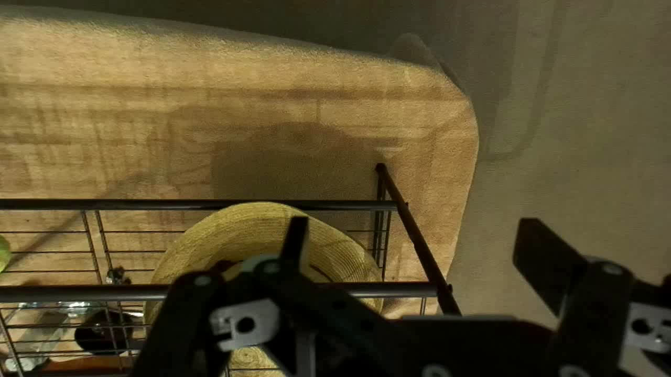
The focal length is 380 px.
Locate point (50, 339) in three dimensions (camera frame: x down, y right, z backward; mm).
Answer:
(276, -535, -714)

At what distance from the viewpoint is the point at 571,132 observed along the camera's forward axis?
43.01 inches

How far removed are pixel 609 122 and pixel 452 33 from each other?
0.530 m

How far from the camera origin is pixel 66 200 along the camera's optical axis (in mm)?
480

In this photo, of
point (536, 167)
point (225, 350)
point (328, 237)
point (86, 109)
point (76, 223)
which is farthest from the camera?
point (536, 167)

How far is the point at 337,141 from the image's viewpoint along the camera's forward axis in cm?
60.6

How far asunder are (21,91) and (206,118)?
25.8 cm

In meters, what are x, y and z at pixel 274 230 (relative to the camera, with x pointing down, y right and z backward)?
(0.054, -0.086, -0.513)

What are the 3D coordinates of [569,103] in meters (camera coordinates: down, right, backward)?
(-0.239, 0.633, -1.059)

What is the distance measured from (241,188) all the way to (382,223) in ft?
0.794

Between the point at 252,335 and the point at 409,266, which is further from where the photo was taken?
the point at 409,266

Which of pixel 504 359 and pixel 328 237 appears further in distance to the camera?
pixel 328 237

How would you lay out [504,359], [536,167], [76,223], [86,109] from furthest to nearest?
[536,167]
[76,223]
[86,109]
[504,359]

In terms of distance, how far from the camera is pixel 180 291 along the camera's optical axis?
4.03 inches

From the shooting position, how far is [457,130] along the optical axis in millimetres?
610

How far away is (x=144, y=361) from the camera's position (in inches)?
3.15

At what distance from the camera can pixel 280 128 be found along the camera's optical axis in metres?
0.594

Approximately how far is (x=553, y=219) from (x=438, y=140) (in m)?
0.795

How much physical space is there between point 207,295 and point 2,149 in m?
0.682

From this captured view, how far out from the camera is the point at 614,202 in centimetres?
118.6

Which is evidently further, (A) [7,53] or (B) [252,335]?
(A) [7,53]

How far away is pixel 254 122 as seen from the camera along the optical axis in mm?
589

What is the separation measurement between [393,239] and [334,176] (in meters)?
0.159
